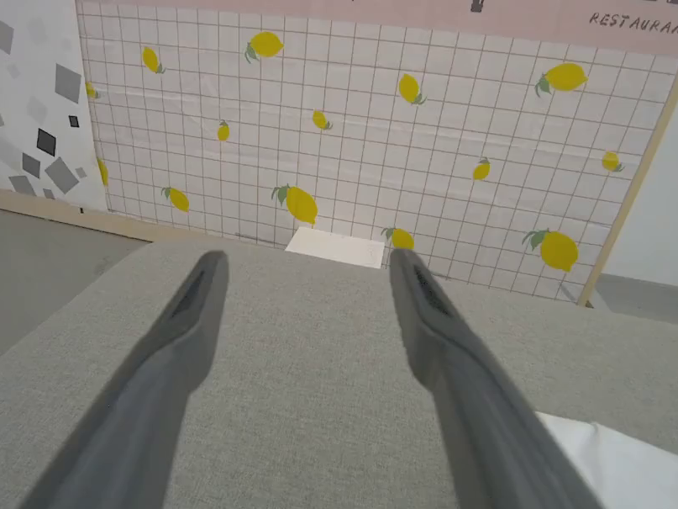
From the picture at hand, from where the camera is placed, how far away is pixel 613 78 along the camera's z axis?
0.806m

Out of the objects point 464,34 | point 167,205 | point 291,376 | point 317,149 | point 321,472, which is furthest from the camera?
point 167,205

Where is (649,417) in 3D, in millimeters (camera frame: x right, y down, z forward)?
(246, 130, 353)

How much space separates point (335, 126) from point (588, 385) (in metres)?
0.721

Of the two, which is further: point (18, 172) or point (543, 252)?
point (18, 172)

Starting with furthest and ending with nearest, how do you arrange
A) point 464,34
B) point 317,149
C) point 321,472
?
point 317,149 → point 464,34 → point 321,472

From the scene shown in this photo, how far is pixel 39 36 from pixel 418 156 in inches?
38.96

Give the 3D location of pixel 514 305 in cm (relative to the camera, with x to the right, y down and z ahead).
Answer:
(19.2, 5.6, 48.1)

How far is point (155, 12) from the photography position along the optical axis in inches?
33.85

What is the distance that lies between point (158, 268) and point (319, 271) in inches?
7.52

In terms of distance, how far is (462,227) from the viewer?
99.8 centimetres

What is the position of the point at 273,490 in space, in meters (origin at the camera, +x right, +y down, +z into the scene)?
(-0.042, 0.150, 0.264)

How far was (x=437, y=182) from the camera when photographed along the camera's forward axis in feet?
3.138

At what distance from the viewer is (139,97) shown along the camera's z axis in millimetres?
968

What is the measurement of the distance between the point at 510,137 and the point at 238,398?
0.796 m

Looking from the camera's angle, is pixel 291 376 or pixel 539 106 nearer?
pixel 291 376

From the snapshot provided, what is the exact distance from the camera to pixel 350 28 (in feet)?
2.716

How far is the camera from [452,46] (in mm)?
820

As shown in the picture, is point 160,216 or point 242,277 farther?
point 160,216

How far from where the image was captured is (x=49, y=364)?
32.3 cm

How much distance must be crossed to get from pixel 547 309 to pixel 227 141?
79.1cm

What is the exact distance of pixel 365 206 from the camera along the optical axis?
3.328 ft

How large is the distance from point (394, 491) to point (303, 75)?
0.827m
